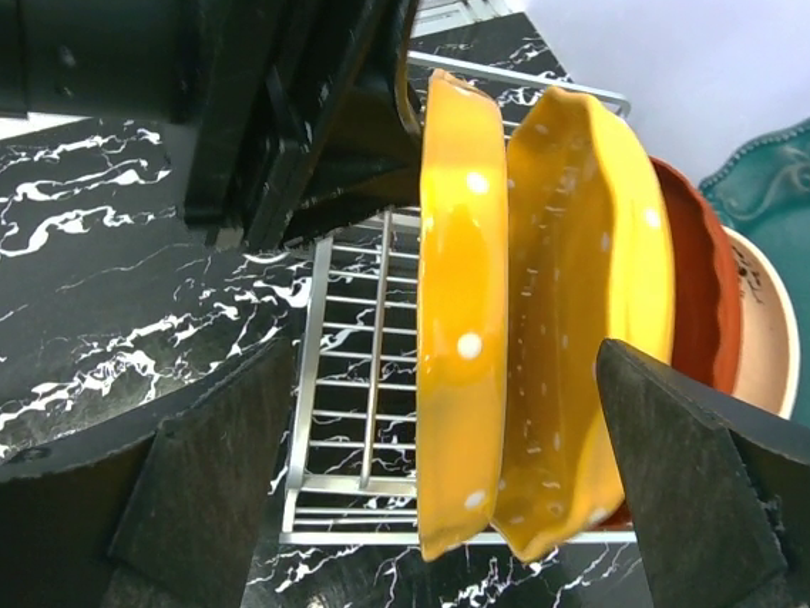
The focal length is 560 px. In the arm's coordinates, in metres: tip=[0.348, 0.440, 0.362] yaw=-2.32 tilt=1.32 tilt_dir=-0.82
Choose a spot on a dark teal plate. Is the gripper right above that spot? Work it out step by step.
Dark teal plate: pixel (809, 190)
Where the gripper would land: (441, 352)
Error right in the picture ≈ 0.187 m
Error up in the picture ≈ 0.103 m
Picture right, in the arm's axes = (cos(yaw), sin(yaw)) = (cos(-2.32), sin(-2.32)) = (-0.681, -0.732)
Picture up, in the arm's axes = (-sin(yaw), cos(yaw)) = (0.732, -0.681)
Move = error right · picture right + error up · picture up = 0.187 · (-0.681, -0.732) + 0.103 · (0.732, -0.681) = (-0.052, -0.207) m
Goal = tip + move = (0.348, 0.440) + (-0.052, -0.207) = (0.296, 0.233) m
Distance to move = √((-0.052)² + (-0.207)²) = 0.213 m
Lined up (within 0.02 m)? 0.213 ≥ 0.02, so no
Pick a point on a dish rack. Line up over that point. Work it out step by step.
Dish rack: pixel (350, 301)
Where the gripper would land: (441, 352)
Error right in the picture ≈ -0.002 m
Error up in the picture ≈ 0.154 m
Picture right, in the arm's axes = (cos(yaw), sin(yaw)) = (cos(-2.32), sin(-2.32)) = (-0.681, -0.732)
Picture up, in the arm's axes = (-sin(yaw), cos(yaw)) = (0.732, -0.681)
Move = error right · picture right + error up · picture up = -0.002 · (-0.681, -0.732) + 0.154 · (0.732, -0.681) = (0.114, -0.103) m
Goal = tip + move = (0.348, 0.440) + (0.114, -0.103) = (0.462, 0.337) m
Distance to move = √(0.114² + (-0.103)²) = 0.154 m
Lined up before moving (within 0.02 m)? 0.154 ≥ 0.02, so no
